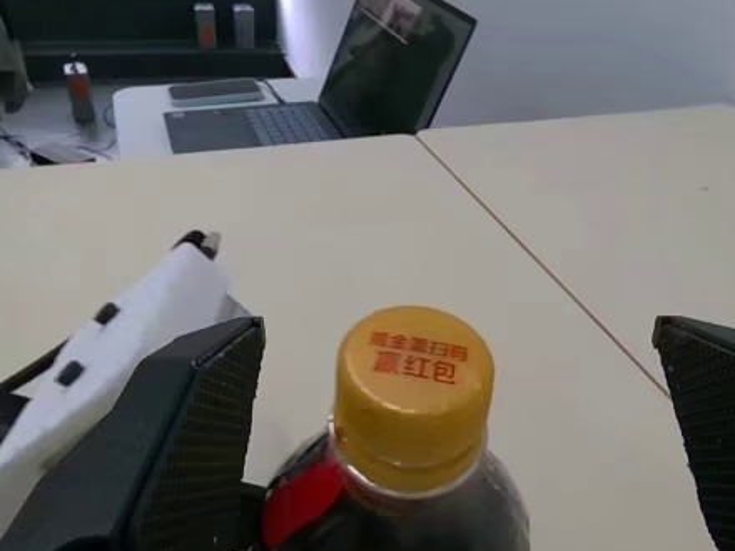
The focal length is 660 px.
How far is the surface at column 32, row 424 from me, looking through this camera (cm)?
13.1

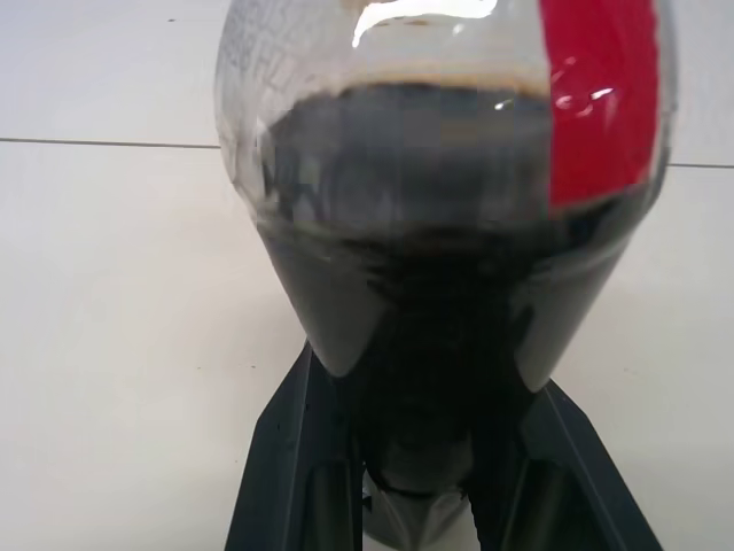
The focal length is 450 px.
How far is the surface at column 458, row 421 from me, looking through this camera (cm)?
6.4

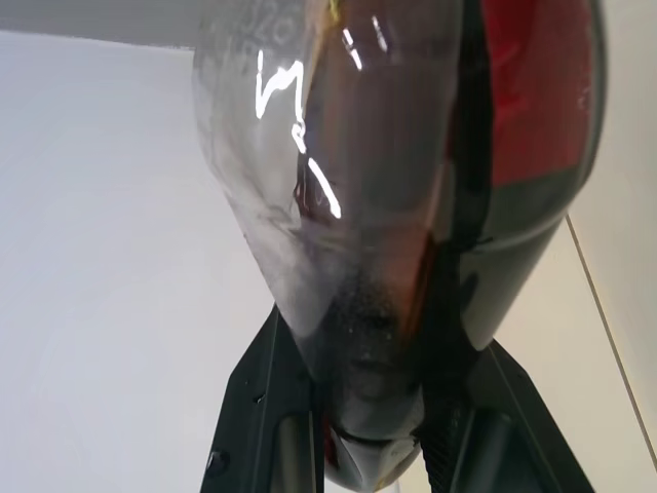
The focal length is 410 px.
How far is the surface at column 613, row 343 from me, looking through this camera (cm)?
22.8

